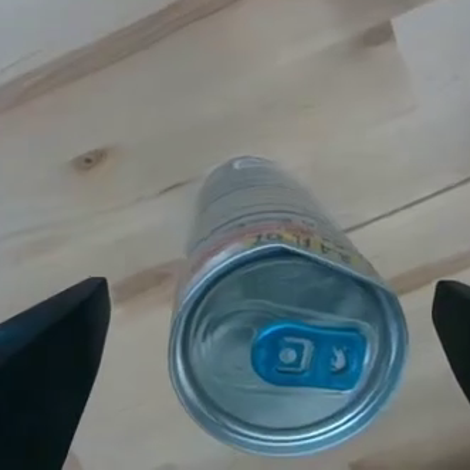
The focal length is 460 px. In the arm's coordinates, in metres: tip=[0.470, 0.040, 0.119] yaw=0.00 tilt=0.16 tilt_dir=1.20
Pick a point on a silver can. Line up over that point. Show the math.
Silver can: at (288, 350)
Going straight down, the gripper lands at: (271, 292)
Error right in the picture ≈ 0.004 m
Error up in the picture ≈ -0.014 m
Picture right, in the arm's axes = (cos(yaw), sin(yaw)) = (cos(0.00), sin(0.00)) = (1.000, 0.000)
Picture up, in the arm's axes = (-sin(yaw), cos(yaw)) = (0.000, 1.000)
Move = error right · picture right + error up · picture up = 0.004 · (1.000, 0.000) + (-0.014) · (0.000, 1.000) = (0.004, -0.014) m
Target = tip + move = (0.470, 0.040) + (0.004, -0.014) = (0.474, 0.026) m
Length of the move = √(0.004² + (-0.014)²) = 0.015 m
Lined up before the move (within 0.02 m)? 0.015 < 0.02, so yes
